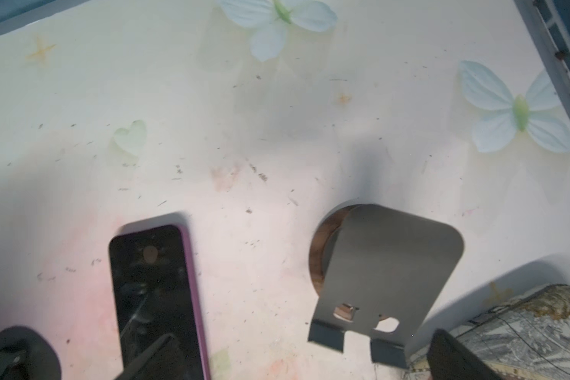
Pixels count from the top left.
gripper lateral delta to the phone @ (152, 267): left by 128 mm
the phone ahead of fingertips along the tool axis: 117 mm
